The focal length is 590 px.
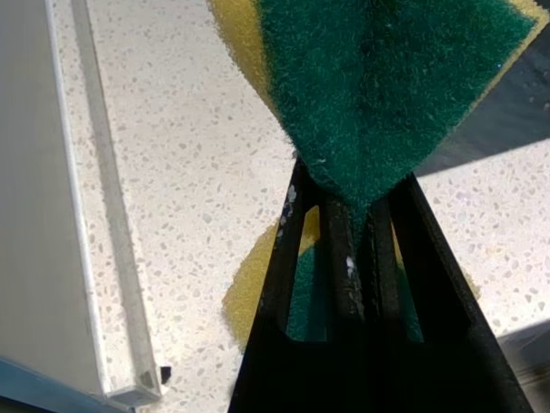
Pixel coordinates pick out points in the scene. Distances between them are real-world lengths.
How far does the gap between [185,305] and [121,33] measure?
7.81 inches

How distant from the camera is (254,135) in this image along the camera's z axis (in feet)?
1.17

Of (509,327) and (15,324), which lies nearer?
(15,324)

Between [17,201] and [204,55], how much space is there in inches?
7.52

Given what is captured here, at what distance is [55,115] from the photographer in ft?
1.03

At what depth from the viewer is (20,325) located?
200 mm

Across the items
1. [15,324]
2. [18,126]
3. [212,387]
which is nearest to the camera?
[15,324]

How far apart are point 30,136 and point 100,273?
0.229 ft

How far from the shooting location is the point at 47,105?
30.5cm

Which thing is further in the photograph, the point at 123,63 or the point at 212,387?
the point at 123,63

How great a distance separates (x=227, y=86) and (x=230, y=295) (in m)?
0.14

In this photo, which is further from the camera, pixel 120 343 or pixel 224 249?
pixel 224 249

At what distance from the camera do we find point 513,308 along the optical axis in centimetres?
30.1

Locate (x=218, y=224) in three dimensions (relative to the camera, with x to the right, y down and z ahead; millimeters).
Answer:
(-31, 10, 333)

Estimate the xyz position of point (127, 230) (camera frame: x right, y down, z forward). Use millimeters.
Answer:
(-81, 13, 331)

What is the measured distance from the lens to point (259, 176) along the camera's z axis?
34.5 centimetres

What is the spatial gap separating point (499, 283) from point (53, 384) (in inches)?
8.62

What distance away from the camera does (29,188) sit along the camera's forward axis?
246mm

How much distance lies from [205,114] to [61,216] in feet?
0.40

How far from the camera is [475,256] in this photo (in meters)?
0.31

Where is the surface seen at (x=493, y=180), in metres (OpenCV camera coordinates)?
(0.125, -0.015, 0.331)

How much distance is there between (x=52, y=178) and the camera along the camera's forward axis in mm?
277

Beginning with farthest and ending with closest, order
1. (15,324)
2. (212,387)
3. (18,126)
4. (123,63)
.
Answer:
(123,63), (212,387), (18,126), (15,324)
